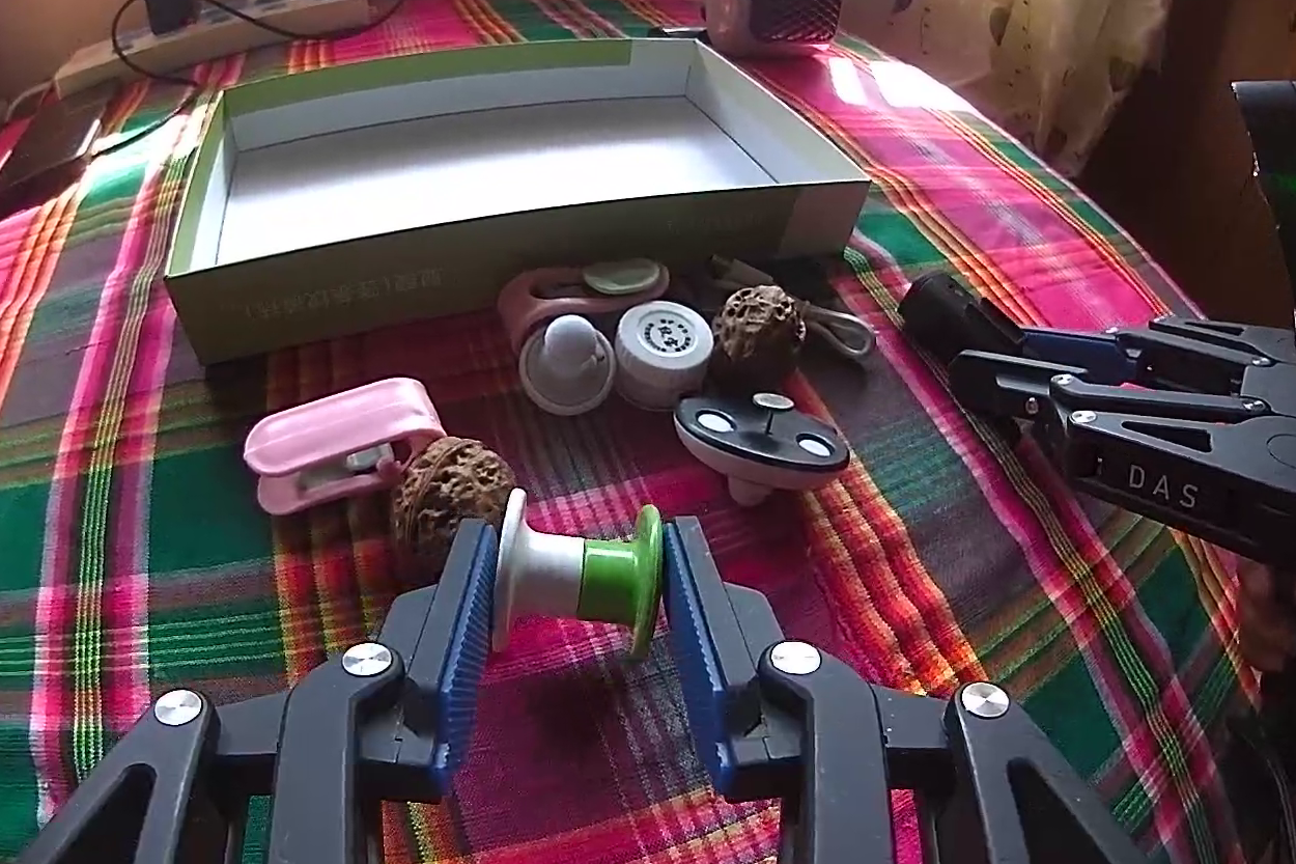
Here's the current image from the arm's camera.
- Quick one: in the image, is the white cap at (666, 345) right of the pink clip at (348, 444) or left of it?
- Right
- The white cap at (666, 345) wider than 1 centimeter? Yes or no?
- Yes
